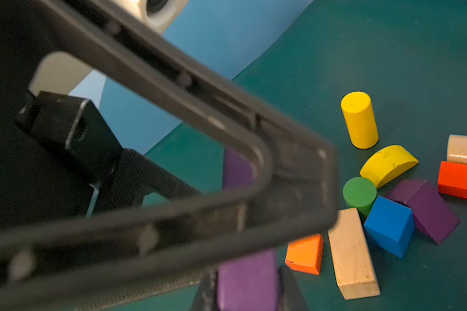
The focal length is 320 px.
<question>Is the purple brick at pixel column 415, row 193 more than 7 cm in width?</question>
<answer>No</answer>
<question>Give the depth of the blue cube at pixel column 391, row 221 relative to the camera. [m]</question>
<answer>0.266 m</answer>
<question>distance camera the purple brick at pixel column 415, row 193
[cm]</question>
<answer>27.4 cm</answer>
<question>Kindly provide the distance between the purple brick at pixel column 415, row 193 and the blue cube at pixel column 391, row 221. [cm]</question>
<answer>3.3 cm</answer>
